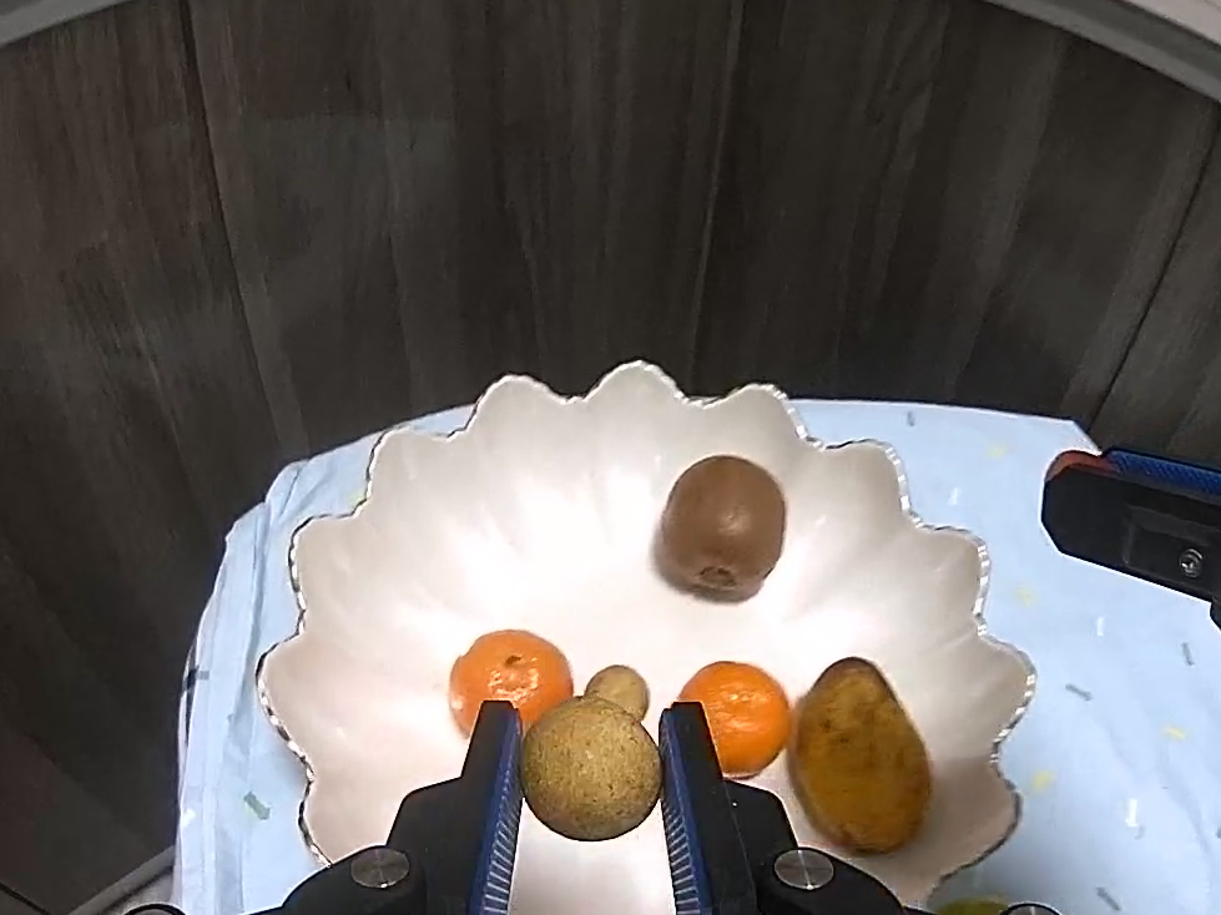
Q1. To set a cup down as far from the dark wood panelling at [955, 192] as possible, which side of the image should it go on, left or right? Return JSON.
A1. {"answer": "left"}

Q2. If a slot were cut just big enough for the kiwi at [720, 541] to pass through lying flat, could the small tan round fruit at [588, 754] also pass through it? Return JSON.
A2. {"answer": "yes"}

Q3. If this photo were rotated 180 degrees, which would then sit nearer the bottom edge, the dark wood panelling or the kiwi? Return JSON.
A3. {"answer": "the dark wood panelling"}

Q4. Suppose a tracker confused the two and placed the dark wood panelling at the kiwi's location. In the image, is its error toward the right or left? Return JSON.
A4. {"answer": "left"}

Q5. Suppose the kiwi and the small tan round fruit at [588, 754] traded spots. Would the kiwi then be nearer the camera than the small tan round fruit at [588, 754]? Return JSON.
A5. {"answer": "yes"}

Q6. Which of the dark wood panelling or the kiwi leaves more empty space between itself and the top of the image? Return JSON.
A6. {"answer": "the kiwi"}

